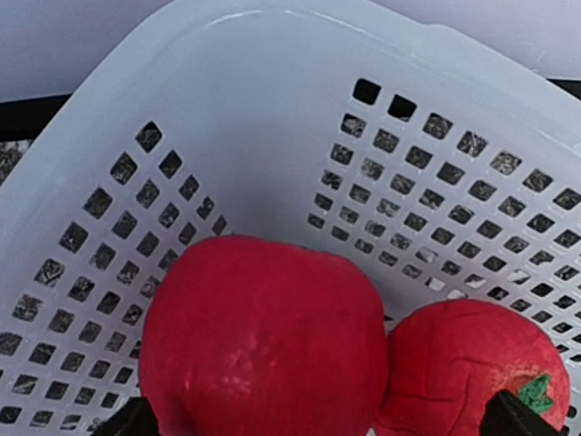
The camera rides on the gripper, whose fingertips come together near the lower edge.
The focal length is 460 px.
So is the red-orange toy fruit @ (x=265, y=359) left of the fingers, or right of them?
left
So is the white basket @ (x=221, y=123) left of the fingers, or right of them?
left
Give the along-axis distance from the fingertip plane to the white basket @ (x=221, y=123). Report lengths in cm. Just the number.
6.0
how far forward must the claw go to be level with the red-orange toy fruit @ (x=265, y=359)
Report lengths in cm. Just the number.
1.1
